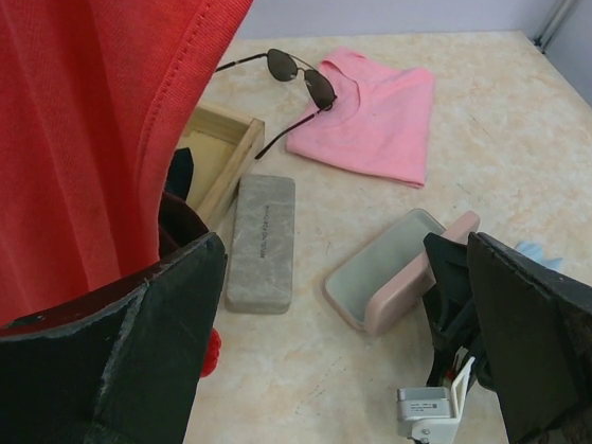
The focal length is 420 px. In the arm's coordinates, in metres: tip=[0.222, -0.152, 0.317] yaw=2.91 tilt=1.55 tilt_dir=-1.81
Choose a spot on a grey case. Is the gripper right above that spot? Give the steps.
Grey case: pixel (262, 248)
Where the gripper would land: (287, 413)
Error right in the picture ~ -0.042 m
Error up in the picture ~ 0.149 m
Picture right, in the arm's axes = (cos(yaw), sin(yaw)) = (cos(2.91), sin(2.91)) = (-0.973, 0.230)
Picture up, in the arm's axes = (-sin(yaw), cos(yaw)) = (-0.230, -0.973)
Move = error right * picture right + error up * picture up = -0.042 * (-0.973, 0.230) + 0.149 * (-0.230, -0.973) = (0.007, -0.155) m
New position = tip + move = (0.222, -0.152) + (0.007, -0.155) = (0.229, -0.307) m
Distance to move = sqrt(0.007**2 + (-0.155)**2) = 0.155 m
Lined up (within 0.02 m)? 0.155 >= 0.02, so no
